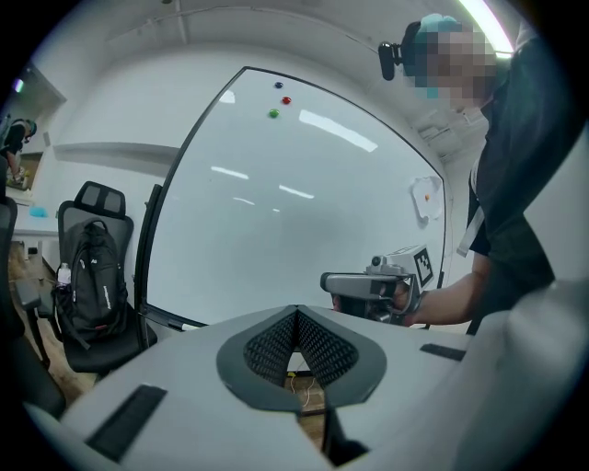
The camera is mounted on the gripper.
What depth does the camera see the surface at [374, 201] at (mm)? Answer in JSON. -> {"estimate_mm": 411}
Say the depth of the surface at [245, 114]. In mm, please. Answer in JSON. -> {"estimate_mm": 316}
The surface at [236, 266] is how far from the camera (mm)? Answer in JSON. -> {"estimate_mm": 308}
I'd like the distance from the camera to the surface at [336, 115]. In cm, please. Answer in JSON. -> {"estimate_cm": 39.4}
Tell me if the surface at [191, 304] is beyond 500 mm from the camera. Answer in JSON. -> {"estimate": false}
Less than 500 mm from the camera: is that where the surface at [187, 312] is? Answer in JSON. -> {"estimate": true}
